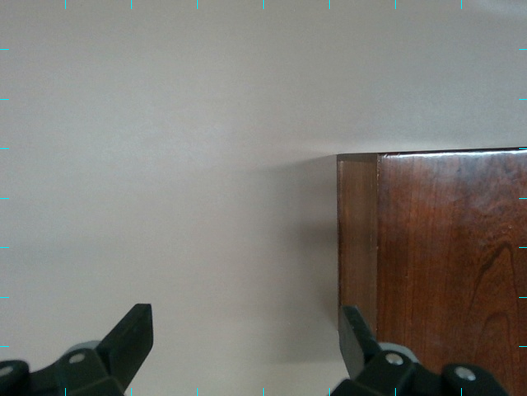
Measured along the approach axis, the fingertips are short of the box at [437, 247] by 22 centimeters.
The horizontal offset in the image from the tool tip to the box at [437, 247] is 22 centimeters to the right.
